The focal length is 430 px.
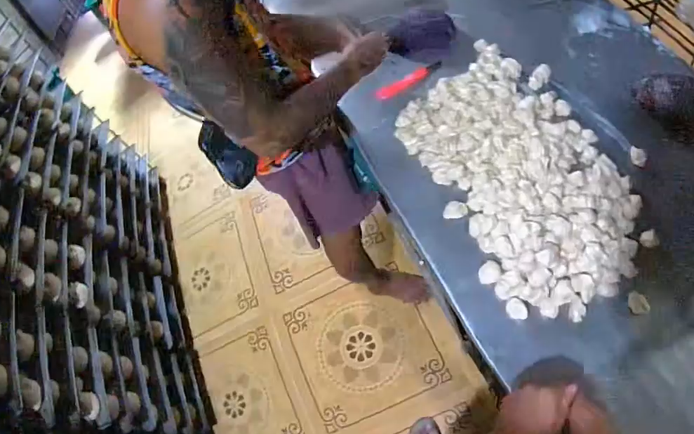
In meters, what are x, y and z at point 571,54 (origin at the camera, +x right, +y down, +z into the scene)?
(0.510, -0.396, 0.868)

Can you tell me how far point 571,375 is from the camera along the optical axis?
1.676 ft

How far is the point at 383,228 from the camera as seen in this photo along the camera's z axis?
161.7cm

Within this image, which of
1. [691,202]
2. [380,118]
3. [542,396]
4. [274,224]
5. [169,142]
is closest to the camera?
[542,396]

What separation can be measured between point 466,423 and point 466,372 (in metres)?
0.177

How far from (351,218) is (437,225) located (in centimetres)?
35.7

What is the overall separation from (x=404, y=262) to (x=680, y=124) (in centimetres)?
108.5

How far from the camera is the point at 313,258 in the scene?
172.1cm

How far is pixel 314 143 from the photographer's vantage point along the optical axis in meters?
0.835

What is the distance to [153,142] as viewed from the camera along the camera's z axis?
2348mm

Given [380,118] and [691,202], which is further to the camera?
[380,118]

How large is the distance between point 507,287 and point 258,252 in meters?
1.301

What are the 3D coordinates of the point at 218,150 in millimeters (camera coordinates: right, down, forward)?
(-269, -137, 861)

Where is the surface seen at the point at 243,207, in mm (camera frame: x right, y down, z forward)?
(-468, -45, 1910)

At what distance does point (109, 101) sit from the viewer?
284.3 cm

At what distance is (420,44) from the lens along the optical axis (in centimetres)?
96.2

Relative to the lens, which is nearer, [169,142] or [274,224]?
[274,224]

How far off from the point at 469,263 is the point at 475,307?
0.254ft

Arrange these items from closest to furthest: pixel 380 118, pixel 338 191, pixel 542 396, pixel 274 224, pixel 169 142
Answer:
pixel 542 396 < pixel 380 118 < pixel 338 191 < pixel 274 224 < pixel 169 142

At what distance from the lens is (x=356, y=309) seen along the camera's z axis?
1565 mm

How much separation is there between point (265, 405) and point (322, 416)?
230mm

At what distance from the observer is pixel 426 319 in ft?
4.832

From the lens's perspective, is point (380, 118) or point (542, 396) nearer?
point (542, 396)
